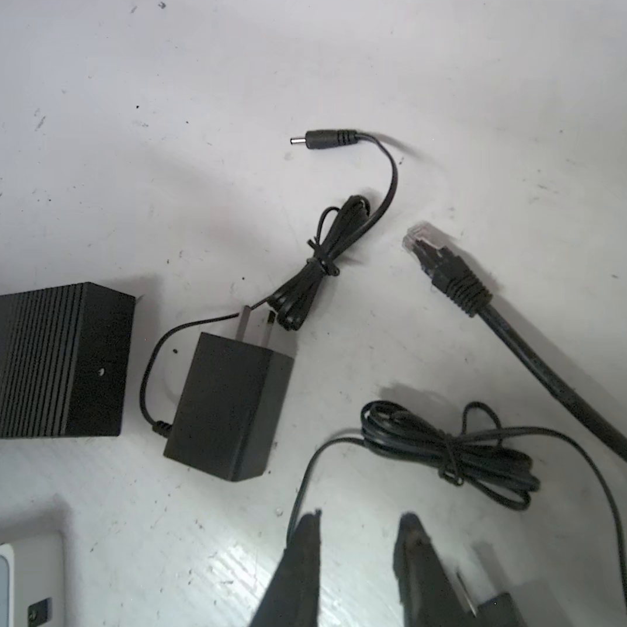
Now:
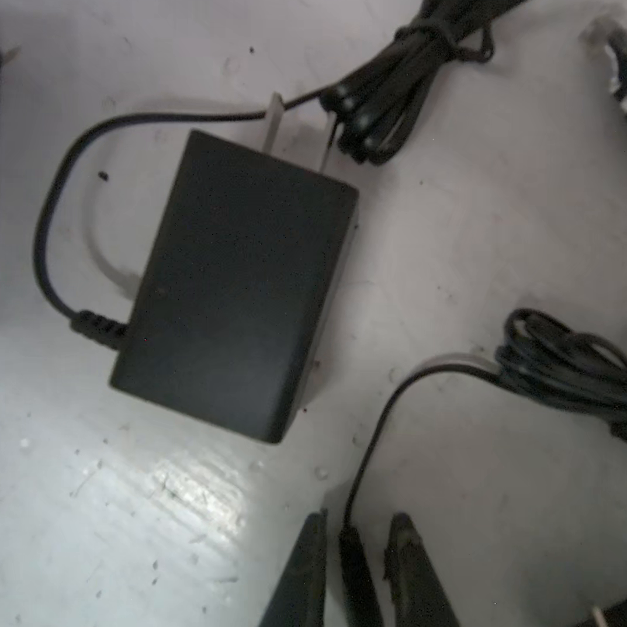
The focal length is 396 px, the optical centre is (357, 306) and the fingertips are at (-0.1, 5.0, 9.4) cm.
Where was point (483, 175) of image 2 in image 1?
[361, 324]
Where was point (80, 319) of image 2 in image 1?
[156, 425]
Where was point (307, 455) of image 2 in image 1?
[270, 500]
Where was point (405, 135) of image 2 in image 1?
[306, 313]
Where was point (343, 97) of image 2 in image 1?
[278, 298]
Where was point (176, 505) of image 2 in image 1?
[202, 534]
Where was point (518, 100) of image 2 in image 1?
[377, 280]
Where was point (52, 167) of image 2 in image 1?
[150, 351]
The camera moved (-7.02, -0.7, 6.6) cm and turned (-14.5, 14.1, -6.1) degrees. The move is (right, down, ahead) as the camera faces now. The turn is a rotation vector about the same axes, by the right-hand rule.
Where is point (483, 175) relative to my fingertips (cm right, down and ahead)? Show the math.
In image 1: (361, 324)
Lens distortion: small
With the camera's turn undone = (361, 324) rotated by (14.5, -14.1, 6.1) degrees = (264, 216)
Parallax in x = 264 - 483 = -219 px
Pixels from centre = 264 - 357 = -93 px
Depth = (focal length * move right - pixels from centre * move ahead) / parallax = (396 * (-7.02) - (-93) * 6.6) / (-219) = (-2779.92 - (-613.8)) / (-219) = -2166.12 / (-219) = 9.9 cm
Right of the camera ≈ 3.2 cm
Down from the camera ≈ -3.1 cm
Offset = (right, down, depth) - fingertips = (3.2, -3.1, 9.9) - (-0.1, 5.0, 9.4) = (3.3, -8.1, 0.5) cm
If I closed now, would that point be between the fingertips? no
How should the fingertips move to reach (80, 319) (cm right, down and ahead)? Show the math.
In image 1: (156, 425)
Lens distortion: small
With the camera's turn undone = (156, 425) rotated by (14.5, -14.1, 6.1) degrees = (16, 302)
Parallax in x = 16 - 80 = -64 px
Pixels from centre = 16 - 357 = -341 px
Depth = (focal length * move right - pixels from centre * move ahead) / parallax = (396 * (-7.02) - (-341) * 6.6) / (-64) = (-2779.92 - (-2250.6)) / (-64) = -529.32 / (-64) = 8.3 cm
Right of the camera = (x - centre x) * depth / focal length = (80 - 357) * 8.3 / 396 = -5.8 cm
Down from the camera = (y - centre y) * depth / focal length = (319 - 306) * 8.3 / 396 = 0.3 cm
Offset = (right, down, depth) - fingertips = (-5.8, 0.3, 8.3) - (-0.1, 5.0, 9.4) = (-5.7, -4.7, -1.1) cm
If I closed now, would that point be between the fingertips? no
